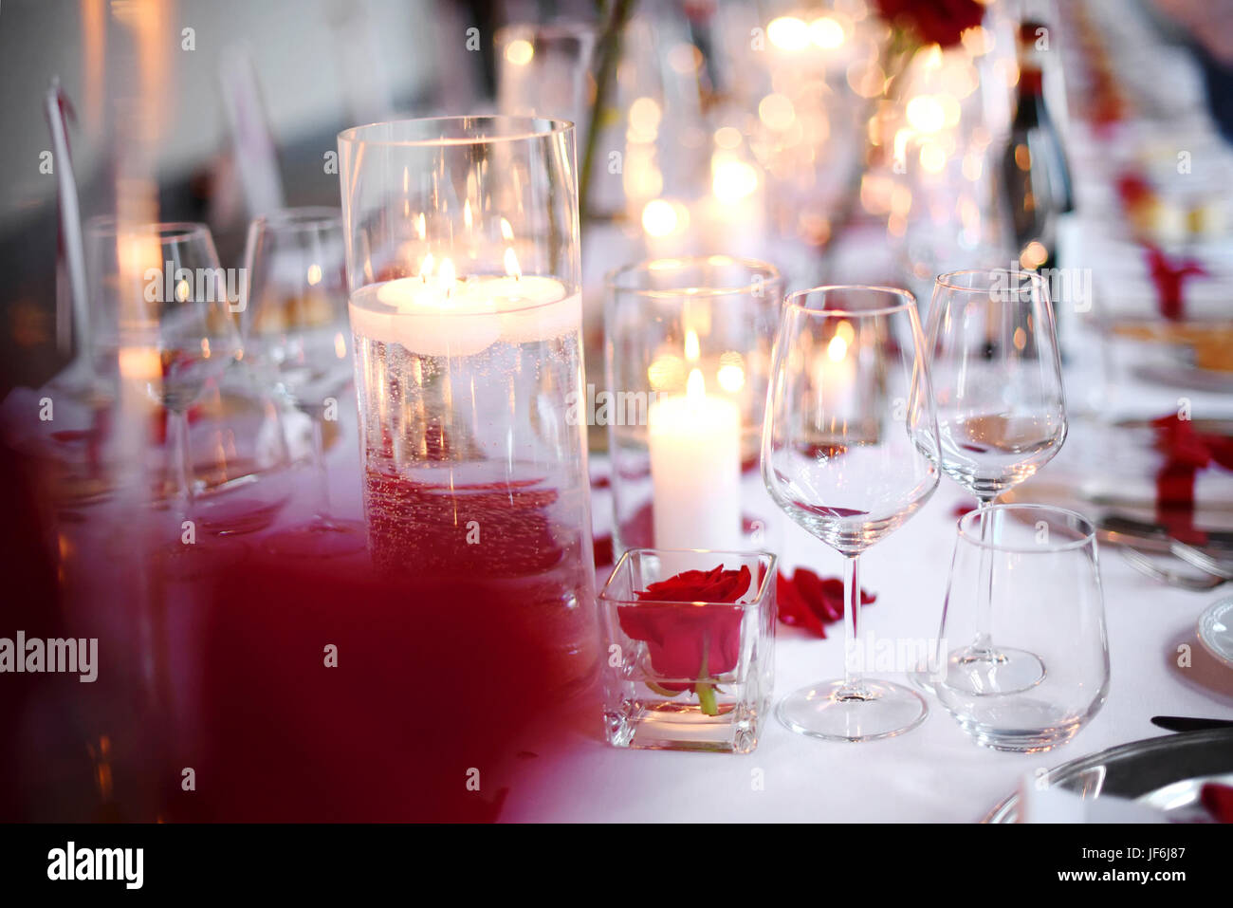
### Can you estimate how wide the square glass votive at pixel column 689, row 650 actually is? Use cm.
I'd say 7.8 cm.

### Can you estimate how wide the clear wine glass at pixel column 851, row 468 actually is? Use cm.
I'd say 8.1 cm.

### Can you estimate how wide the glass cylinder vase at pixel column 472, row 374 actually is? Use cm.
I'd say 10.9 cm.

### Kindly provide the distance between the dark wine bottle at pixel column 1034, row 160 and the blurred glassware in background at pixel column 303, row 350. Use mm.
Roughly 654 mm in a straight line.

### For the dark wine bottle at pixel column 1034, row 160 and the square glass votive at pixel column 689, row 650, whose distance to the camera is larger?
The dark wine bottle is farther.

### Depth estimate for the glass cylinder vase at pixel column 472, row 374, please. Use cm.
That's 86.6 cm.

